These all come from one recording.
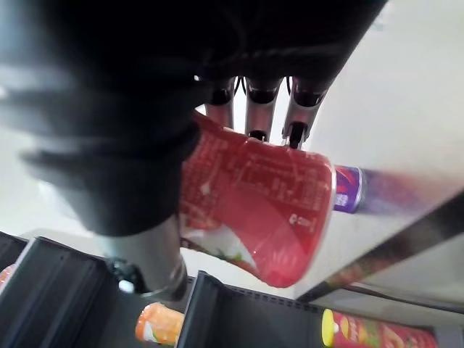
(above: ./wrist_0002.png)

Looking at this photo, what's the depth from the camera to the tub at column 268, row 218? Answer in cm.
9.2 cm.
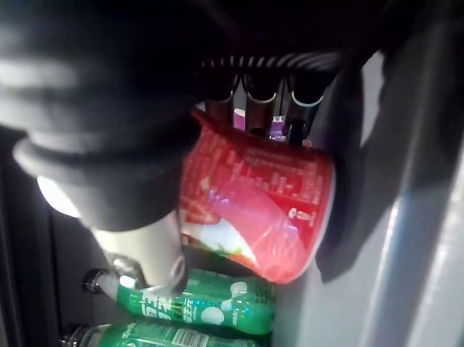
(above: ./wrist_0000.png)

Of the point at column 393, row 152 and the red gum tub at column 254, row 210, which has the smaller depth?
The point at column 393, row 152.
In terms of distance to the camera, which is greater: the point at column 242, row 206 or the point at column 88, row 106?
The point at column 242, row 206.
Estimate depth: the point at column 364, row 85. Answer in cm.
8.1 cm.
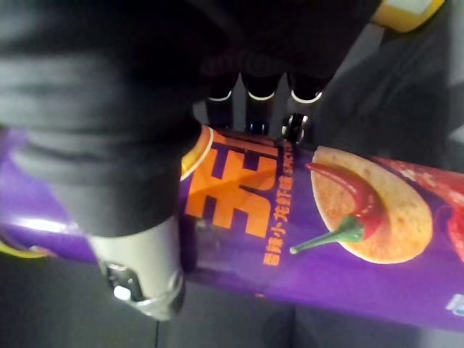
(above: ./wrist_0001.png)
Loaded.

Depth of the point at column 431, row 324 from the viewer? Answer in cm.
8.9 cm.
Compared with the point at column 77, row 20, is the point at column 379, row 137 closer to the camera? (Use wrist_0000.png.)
No.
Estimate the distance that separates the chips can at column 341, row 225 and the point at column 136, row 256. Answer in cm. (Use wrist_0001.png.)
7.5 cm.
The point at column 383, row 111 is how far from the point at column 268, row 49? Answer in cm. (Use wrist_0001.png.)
20.2 cm.
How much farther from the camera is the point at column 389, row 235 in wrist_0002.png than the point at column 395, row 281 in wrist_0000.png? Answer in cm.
16.0 cm.
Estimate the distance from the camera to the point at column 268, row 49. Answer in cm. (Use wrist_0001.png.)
6.4 cm.
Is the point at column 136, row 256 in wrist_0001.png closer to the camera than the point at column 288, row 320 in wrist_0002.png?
Yes.
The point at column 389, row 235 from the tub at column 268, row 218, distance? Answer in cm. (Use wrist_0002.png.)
19.9 cm.
